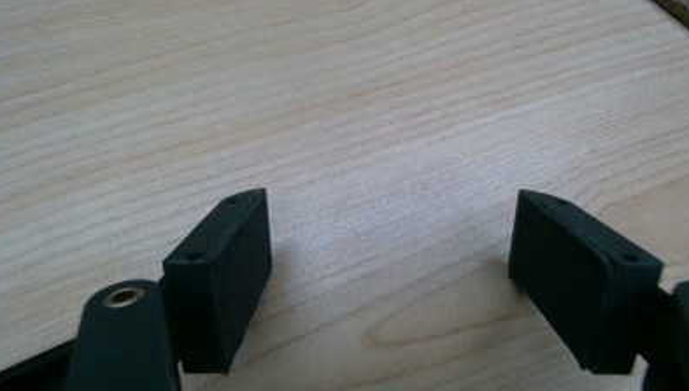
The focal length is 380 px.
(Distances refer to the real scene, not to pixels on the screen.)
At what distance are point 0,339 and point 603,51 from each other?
0.726ft

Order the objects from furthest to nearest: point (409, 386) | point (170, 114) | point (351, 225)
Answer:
point (170, 114)
point (351, 225)
point (409, 386)

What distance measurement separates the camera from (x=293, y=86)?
5.60 inches

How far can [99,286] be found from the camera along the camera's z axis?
0.354 ft

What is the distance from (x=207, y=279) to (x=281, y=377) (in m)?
0.045

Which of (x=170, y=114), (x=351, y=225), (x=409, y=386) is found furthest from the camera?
(x=170, y=114)

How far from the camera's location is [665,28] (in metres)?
0.154

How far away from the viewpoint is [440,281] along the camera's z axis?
10.6 cm

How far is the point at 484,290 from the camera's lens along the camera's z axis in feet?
0.343

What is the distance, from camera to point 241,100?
0.457 ft

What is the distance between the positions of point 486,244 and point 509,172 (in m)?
0.027

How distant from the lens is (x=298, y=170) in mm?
125

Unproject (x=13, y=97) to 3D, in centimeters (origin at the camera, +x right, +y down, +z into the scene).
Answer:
(-12.2, -3.6, 14.3)

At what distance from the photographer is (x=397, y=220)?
11.5 centimetres

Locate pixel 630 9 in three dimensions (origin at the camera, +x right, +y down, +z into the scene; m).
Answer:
(0.124, -0.081, 0.161)

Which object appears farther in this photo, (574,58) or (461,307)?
(574,58)

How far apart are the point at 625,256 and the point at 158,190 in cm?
12.3

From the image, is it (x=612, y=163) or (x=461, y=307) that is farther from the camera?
(x=612, y=163)

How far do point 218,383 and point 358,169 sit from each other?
72 mm

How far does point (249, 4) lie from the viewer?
0.546ft

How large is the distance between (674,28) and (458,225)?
13.5 cm

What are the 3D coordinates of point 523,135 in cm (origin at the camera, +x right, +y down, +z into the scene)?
(6.2, -2.1, 12.9)

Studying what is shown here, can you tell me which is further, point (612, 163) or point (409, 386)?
point (612, 163)
